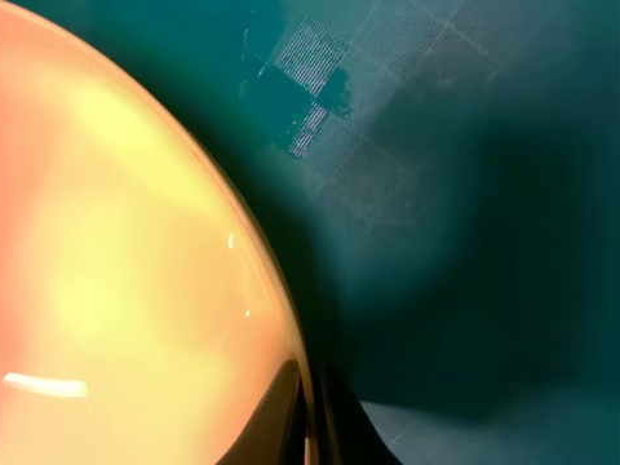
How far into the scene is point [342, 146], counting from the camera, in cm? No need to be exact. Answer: 9 centimetres
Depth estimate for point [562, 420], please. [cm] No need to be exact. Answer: 9 centimetres
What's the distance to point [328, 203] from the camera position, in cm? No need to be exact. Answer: 9 centimetres
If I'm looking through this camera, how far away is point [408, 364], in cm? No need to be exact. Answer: 9 centimetres
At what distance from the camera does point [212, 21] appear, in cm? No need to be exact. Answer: 9 centimetres
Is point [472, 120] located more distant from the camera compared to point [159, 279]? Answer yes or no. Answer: no
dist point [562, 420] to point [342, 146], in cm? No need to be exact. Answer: 7 centimetres
